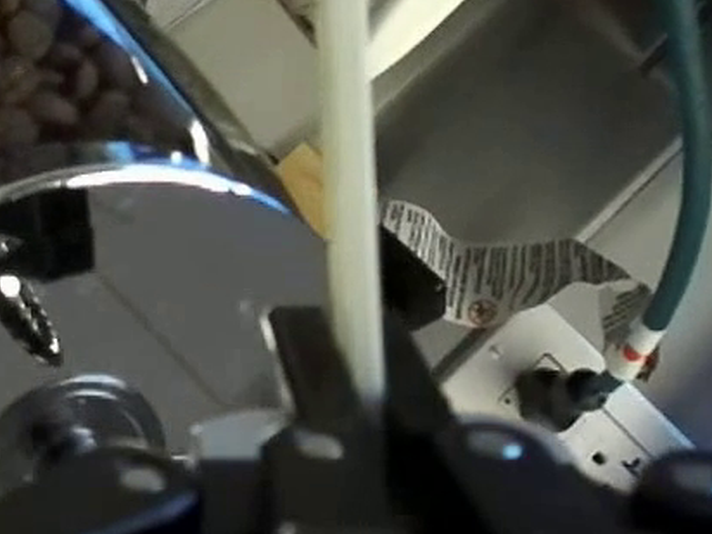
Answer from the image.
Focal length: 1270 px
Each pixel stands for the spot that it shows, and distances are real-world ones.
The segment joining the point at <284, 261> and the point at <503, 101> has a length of 37 centimeters.
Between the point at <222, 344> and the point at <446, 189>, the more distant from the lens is the point at <446, 189>.
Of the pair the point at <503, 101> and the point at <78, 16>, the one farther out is the point at <503, 101>.
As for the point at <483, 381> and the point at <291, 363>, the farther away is the point at <483, 381>.
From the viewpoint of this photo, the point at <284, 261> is 23 centimeters away.
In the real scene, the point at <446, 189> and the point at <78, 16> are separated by 36 centimeters, point to point.
